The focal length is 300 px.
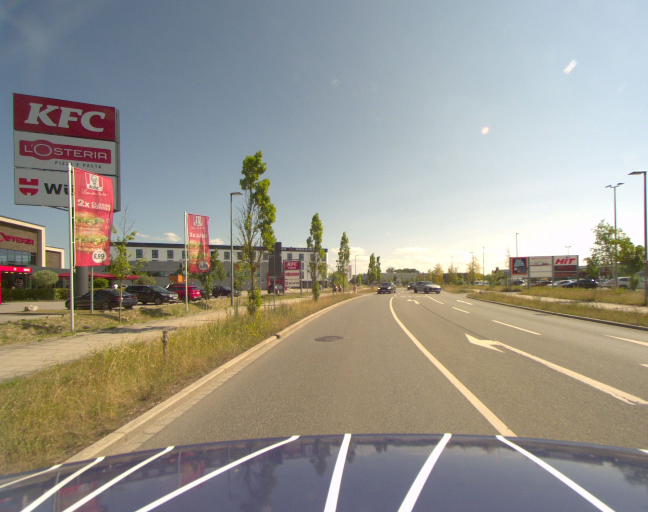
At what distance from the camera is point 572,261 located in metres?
35.1

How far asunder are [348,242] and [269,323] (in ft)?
75.9

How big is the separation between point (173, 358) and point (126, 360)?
0.91 m

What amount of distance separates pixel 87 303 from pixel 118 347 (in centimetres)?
1690

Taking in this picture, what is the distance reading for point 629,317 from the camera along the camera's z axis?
10642mm

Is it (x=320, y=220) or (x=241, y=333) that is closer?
(x=241, y=333)

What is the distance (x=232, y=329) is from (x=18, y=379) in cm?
424

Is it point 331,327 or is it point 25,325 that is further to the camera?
point 25,325

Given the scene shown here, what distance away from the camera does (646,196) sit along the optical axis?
47.8ft

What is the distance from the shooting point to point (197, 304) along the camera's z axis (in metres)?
27.5

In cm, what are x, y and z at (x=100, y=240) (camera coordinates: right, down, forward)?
(-951, -58, 1370)

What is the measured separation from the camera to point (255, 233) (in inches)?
422

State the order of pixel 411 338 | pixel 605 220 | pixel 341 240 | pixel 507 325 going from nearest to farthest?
pixel 411 338
pixel 507 325
pixel 605 220
pixel 341 240

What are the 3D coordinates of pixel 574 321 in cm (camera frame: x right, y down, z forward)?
(1017, 264, 1093)

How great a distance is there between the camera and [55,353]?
744 centimetres

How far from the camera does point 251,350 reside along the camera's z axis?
286 inches

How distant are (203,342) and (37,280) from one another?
36.9 meters

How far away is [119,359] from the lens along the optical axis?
233 inches

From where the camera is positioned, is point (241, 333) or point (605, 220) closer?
point (241, 333)

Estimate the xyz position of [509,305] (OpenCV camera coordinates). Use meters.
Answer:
(11.98, 3.14, 17.82)

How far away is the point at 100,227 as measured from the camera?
1365cm

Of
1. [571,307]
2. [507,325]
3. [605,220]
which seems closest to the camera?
[507,325]

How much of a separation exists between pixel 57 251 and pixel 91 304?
35.0 metres
